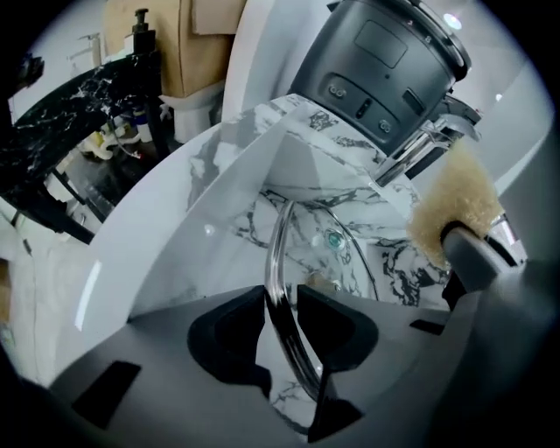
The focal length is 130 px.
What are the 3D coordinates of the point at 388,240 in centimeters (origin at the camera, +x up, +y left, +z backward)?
(-4.6, -28.7, -28.9)

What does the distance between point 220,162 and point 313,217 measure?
262 millimetres

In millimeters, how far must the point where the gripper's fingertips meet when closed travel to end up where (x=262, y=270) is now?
103

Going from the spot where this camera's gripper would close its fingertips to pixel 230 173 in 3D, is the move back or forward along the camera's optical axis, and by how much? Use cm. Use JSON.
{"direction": "back", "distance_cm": 4.4}

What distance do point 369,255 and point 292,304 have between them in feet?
0.841

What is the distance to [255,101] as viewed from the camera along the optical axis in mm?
491

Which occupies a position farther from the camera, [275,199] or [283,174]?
[275,199]

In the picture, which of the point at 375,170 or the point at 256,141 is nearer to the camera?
the point at 256,141

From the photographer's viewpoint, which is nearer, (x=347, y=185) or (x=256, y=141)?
(x=256, y=141)

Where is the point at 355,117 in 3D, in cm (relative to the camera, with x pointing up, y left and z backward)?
(40.9, -29.8, -39.1)

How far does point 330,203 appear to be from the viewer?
264 millimetres

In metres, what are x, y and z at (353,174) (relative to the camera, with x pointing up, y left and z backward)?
(0.080, -0.123, -0.197)

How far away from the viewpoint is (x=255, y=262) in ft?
0.680

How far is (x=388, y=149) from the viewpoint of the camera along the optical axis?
43.6 centimetres

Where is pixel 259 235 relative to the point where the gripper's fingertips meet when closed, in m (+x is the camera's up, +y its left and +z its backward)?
(0.030, 0.042, -0.121)

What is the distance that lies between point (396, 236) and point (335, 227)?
0.166 m

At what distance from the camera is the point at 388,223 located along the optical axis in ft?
0.811

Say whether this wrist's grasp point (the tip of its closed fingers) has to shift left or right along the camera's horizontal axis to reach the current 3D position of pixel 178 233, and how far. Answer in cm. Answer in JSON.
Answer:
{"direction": "left", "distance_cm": 4.4}

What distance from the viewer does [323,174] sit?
0.217 meters

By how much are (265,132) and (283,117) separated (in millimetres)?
46

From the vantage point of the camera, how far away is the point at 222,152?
0.061 meters

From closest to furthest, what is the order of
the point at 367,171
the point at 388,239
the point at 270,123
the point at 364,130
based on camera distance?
the point at 270,123
the point at 367,171
the point at 388,239
the point at 364,130

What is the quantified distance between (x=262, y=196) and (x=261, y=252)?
4.71 inches

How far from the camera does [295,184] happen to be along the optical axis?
0.255m

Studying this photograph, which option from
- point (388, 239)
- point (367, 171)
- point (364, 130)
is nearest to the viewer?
point (367, 171)

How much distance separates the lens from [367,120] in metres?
0.382

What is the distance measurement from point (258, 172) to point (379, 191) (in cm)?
22.0
